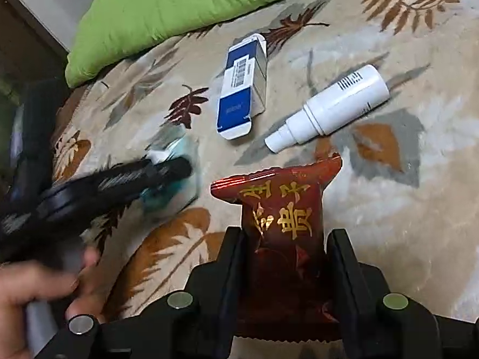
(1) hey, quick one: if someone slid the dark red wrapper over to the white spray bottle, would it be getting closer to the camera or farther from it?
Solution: farther
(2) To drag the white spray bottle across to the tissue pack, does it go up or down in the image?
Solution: down
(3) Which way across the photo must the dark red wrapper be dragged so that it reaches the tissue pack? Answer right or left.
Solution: left
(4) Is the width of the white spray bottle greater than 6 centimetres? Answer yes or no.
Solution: no
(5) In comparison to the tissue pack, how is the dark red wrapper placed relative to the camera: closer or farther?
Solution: closer
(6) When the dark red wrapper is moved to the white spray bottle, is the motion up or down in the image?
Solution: up
